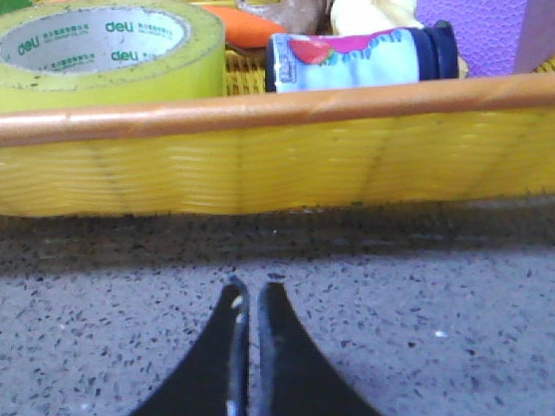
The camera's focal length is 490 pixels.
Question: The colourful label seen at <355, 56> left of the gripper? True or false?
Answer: false

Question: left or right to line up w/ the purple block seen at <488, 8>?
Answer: right

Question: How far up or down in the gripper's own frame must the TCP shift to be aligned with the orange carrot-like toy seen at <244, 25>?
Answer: up by 5.8 centimetres

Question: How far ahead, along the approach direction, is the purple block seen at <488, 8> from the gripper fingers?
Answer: ~16.4 centimetres

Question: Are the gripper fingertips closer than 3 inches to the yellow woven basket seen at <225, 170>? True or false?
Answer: true

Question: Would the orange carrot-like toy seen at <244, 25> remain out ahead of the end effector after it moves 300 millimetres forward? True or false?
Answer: false

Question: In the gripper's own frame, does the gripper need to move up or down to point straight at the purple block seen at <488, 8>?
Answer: up

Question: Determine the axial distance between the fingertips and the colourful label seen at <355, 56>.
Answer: ~11.4 centimetres

